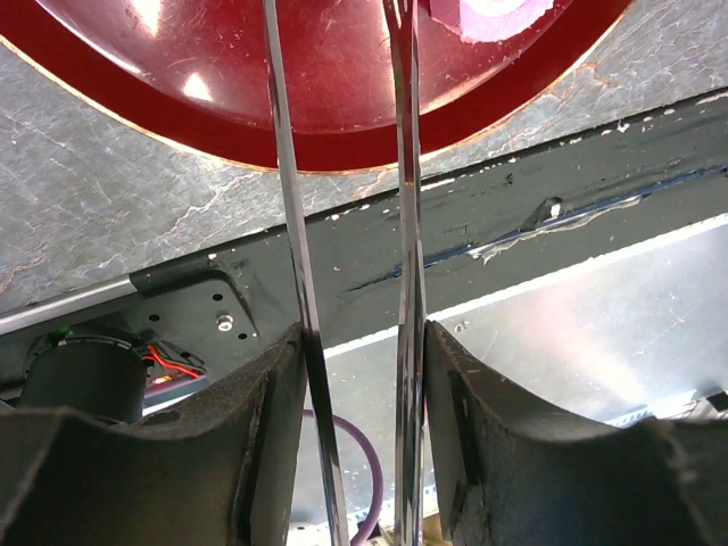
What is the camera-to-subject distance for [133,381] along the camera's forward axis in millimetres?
261

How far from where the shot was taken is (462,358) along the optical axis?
4.29 inches

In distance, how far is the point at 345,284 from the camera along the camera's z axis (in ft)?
0.99

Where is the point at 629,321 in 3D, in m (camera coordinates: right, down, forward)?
(0.256, 0.046, 0.437)

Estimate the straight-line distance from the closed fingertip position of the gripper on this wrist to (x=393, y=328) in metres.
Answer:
0.20

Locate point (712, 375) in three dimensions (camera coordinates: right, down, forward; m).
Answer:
(0.456, 0.136, 0.588)

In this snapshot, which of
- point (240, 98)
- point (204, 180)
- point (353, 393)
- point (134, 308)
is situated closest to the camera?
point (240, 98)

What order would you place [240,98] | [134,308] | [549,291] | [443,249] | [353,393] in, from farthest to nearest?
1. [353,393]
2. [549,291]
3. [443,249]
4. [134,308]
5. [240,98]

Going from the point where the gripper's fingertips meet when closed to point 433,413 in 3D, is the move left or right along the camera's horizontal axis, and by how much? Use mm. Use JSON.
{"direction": "right", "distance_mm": 18}

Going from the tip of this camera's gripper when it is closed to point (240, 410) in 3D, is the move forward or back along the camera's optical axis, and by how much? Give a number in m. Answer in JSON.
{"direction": "back", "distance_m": 0.072}

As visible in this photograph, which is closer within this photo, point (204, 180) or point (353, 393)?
point (204, 180)

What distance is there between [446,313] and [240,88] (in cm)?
22.4

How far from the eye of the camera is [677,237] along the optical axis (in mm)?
365

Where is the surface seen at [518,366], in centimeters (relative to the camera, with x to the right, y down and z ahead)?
(14.5, 9.1, 43.9)

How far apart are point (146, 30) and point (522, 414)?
197 mm

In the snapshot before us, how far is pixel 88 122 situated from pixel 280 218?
0.336 ft

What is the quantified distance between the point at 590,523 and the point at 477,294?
308 millimetres

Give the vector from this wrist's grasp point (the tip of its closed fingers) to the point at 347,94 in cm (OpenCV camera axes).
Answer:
(-0.9, -10.7, 6.7)

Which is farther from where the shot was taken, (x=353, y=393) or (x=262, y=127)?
(x=353, y=393)

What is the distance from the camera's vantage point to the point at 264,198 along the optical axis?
9.71 inches

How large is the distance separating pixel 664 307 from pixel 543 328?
140mm

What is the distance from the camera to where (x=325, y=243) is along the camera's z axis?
10.90 inches

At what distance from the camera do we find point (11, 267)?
234mm

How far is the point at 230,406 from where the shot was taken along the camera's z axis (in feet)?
0.26

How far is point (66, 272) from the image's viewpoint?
24.4 cm

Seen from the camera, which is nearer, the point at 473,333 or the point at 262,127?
the point at 262,127
